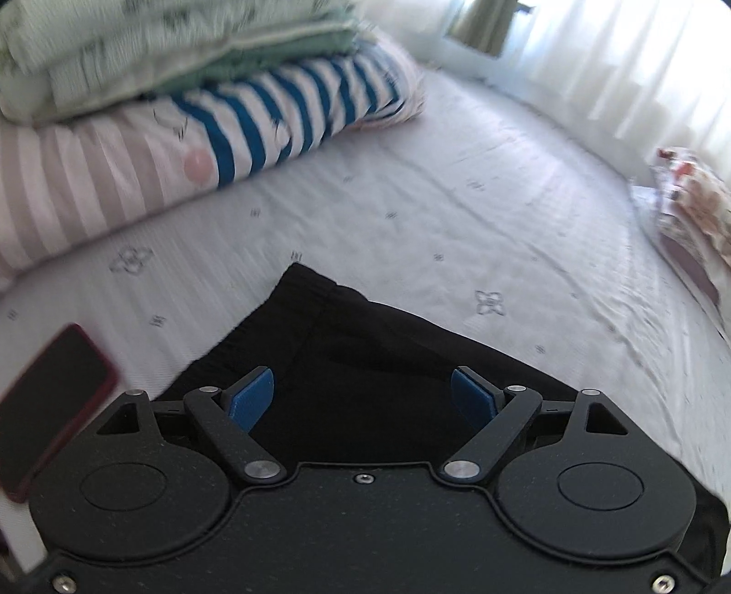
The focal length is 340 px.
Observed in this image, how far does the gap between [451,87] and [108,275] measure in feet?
3.962

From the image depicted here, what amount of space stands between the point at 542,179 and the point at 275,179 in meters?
0.643

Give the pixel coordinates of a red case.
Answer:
(50, 402)

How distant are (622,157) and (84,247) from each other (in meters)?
1.679

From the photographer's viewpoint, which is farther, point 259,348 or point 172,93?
point 172,93

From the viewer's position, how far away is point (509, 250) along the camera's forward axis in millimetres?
477

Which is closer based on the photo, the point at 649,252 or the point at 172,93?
the point at 172,93

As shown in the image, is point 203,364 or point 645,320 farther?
point 645,320

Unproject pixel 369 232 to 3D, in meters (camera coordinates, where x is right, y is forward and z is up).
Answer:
(0.005, 0.413, 0.069)

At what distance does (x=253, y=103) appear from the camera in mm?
371

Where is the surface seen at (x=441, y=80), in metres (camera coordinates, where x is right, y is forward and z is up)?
(0.289, 1.087, 0.792)

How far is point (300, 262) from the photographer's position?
1.159 ft

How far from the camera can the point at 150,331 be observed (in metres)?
0.255

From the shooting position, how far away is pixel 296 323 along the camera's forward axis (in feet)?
0.979

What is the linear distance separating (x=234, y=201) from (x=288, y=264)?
122 mm

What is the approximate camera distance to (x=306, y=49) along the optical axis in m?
0.415

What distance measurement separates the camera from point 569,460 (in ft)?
0.182

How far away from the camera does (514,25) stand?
1032 millimetres
